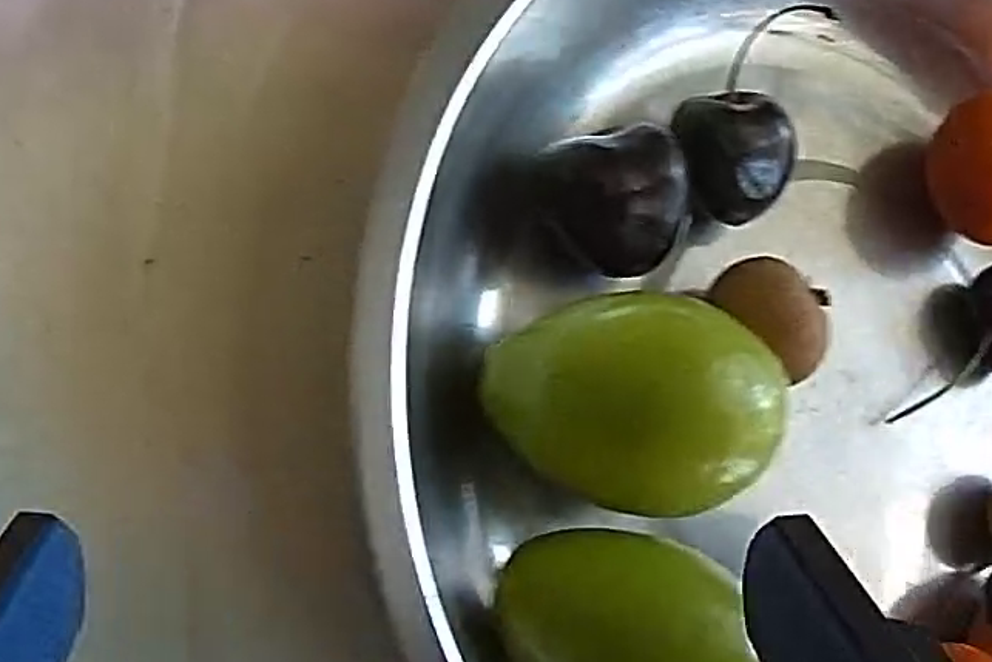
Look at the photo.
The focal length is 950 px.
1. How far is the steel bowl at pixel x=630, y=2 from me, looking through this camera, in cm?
about 18.6 cm
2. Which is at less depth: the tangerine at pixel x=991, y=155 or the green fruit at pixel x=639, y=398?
the green fruit
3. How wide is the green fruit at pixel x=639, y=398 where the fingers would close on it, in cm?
about 3.7 cm
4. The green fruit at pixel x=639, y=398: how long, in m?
about 0.053 m
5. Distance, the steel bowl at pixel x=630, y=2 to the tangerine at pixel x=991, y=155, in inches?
about 3.7 in
